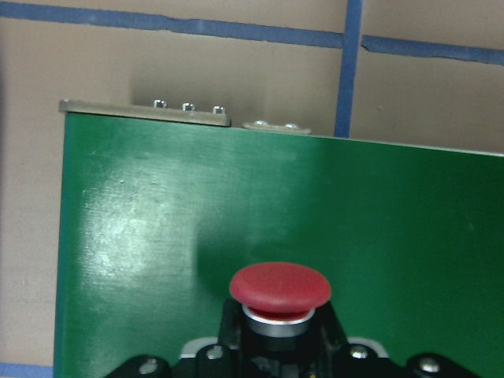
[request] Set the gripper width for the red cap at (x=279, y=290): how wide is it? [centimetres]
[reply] 4.0
